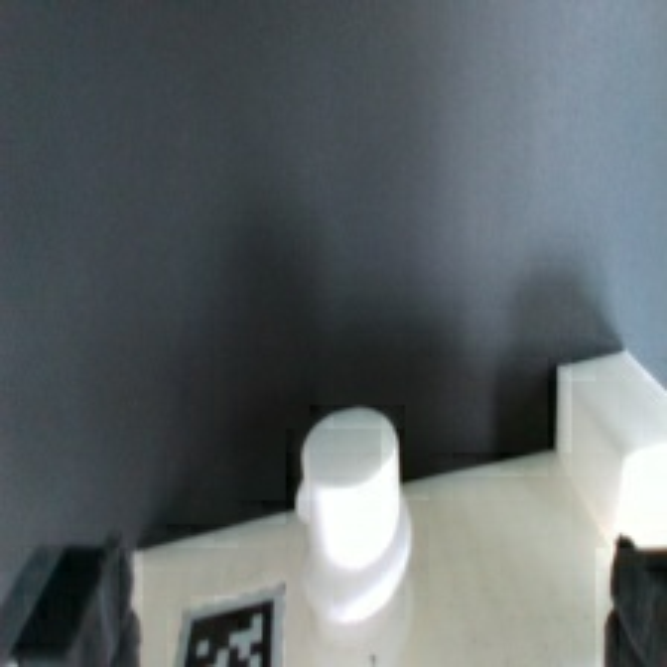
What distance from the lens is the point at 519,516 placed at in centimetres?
12.0

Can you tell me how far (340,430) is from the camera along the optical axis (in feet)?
0.335

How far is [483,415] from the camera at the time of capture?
0.132m

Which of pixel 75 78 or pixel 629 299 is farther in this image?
pixel 629 299

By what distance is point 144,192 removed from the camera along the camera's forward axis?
0.113 metres

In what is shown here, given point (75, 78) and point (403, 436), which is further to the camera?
point (403, 436)

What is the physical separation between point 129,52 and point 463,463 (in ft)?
0.343

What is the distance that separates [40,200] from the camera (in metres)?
0.111

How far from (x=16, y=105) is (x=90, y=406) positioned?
4.4cm

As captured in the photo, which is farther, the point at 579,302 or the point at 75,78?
the point at 579,302

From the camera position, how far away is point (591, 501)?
0.388 ft

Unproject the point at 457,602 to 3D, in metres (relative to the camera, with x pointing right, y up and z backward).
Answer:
(0.026, -0.034, -0.105)

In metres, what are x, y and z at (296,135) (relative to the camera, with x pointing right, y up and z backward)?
(-0.010, 0.026, -0.114)

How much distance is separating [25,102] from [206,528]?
2.90 inches

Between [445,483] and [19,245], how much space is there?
114mm

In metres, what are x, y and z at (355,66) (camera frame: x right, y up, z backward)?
(0.004, 0.035, -0.112)

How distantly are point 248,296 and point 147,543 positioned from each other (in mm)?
50

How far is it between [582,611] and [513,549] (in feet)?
0.055

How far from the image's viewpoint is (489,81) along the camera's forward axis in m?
0.115

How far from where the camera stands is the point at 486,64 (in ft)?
0.376

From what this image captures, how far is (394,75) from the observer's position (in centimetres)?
11.3
